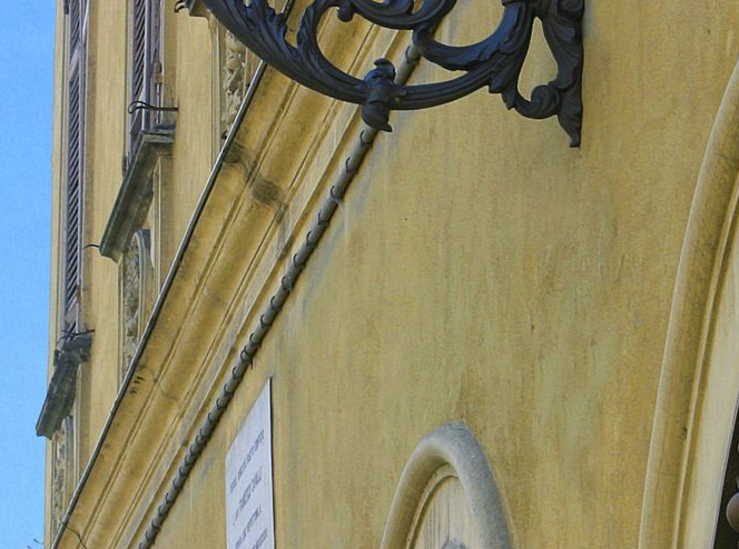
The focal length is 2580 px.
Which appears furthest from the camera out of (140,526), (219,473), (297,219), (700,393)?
(140,526)

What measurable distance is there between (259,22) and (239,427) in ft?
13.0

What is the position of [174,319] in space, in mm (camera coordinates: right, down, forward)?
(-698, 161, 9218)

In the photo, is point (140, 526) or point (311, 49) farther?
point (140, 526)

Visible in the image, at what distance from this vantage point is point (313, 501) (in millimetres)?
7286

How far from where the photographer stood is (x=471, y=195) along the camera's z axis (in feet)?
18.4

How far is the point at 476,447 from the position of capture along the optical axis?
5.47 metres

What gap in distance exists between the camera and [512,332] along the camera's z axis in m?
5.23

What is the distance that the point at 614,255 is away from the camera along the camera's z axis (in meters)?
4.56

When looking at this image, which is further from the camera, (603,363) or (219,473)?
(219,473)

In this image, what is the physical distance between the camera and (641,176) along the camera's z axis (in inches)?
175

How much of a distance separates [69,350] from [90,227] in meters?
0.71

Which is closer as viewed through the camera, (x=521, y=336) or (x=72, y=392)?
(x=521, y=336)

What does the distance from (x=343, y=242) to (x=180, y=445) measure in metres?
3.00

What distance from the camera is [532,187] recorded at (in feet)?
16.8

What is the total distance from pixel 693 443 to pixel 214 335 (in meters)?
5.00

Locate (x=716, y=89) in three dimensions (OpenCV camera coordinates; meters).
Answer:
(0.55, -0.29, 4.07)

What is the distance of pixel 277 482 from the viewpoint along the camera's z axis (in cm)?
786

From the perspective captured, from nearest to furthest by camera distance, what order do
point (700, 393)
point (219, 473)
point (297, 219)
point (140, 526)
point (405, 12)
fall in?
point (700, 393)
point (405, 12)
point (297, 219)
point (219, 473)
point (140, 526)

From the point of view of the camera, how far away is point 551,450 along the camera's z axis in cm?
492

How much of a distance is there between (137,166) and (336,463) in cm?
411

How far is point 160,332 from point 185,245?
2.88 feet

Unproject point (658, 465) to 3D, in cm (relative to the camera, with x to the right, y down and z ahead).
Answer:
(47, 31, 417)
